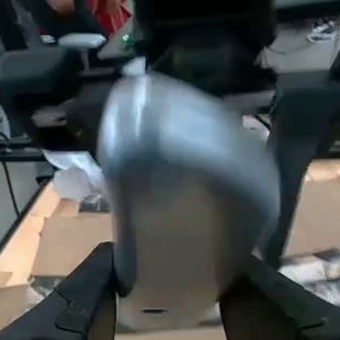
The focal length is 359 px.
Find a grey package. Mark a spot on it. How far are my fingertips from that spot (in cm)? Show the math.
Where the fingertips would meet: pixel (168, 257), depth: about 10.9 cm
Grey package: pixel (162, 296), depth: about 9.4 cm
Forward = object depth - fingertip depth = 9.4 - 10.9 = -1.5 cm
Right of the fingertips: about -0.3 cm
Down from the fingertips: about 0.8 cm
Distance = sqrt(forward^2 + right^2 + down^2) = sqrt((-1.5)^2 + (-0.3)^2 + 0.8^2) = 1.7 cm
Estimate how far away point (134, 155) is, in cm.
5.7
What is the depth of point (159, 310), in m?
0.103
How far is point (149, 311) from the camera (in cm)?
10.4
